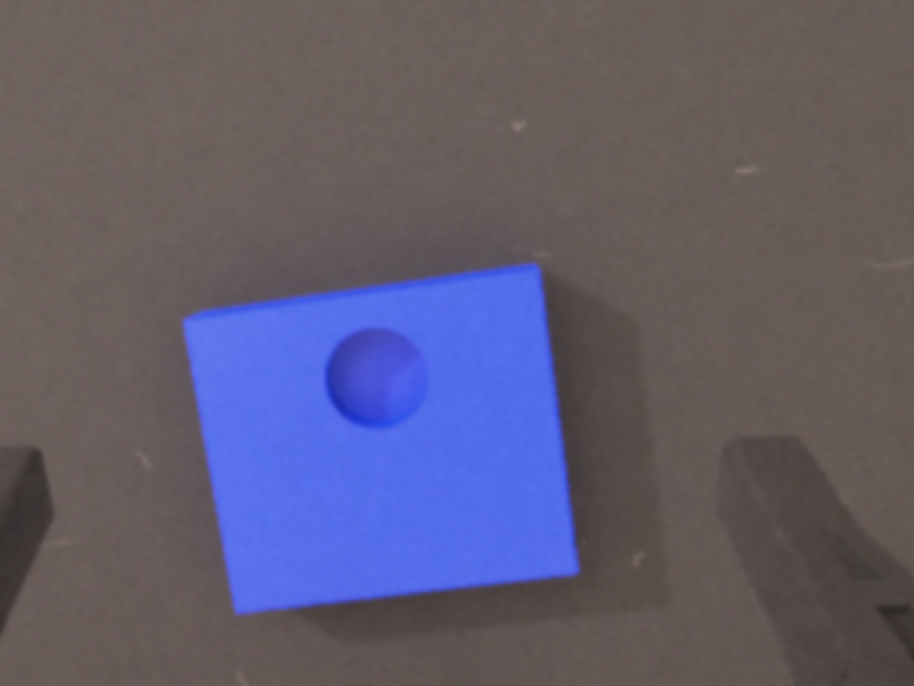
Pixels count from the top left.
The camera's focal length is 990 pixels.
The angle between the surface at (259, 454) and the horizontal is 0 deg.
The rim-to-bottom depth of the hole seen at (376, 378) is 8 millimeters.
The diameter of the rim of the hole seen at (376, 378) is 19 millimeters.
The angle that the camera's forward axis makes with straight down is 9 deg.
